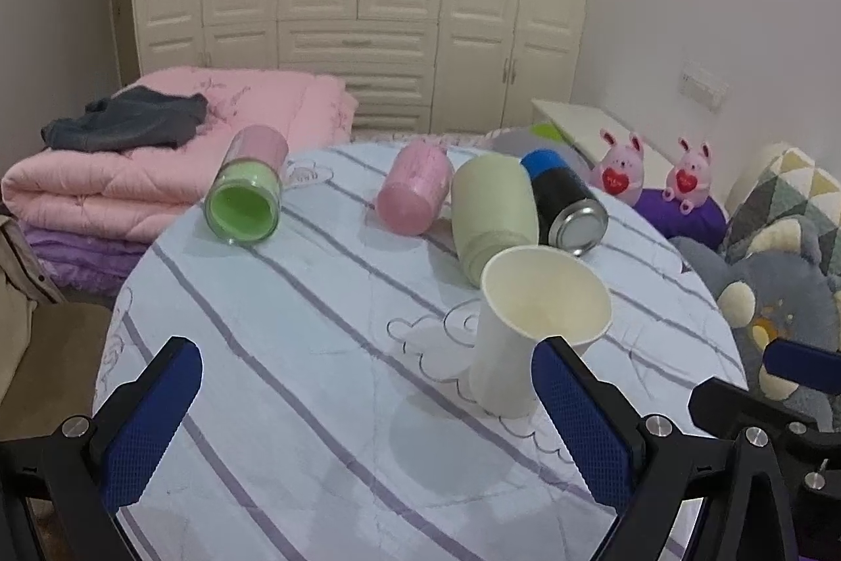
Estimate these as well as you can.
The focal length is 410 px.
[request] Judging by the image, how wide do you think the pink cup seen at (418,181) is? Don't use digits.
[reply] six centimetres
[request] Distance of the dark grey garment seen at (144,116) from the lens? Don't use digits.
[reply] ninety-four centimetres
[request] how long is the pink cup seen at (418,181)
Don't use digits.
[reply] ten centimetres
[request] Estimate the camera's range to the pink cup seen at (418,181). Don't use digits.
[reply] thirty-six centimetres
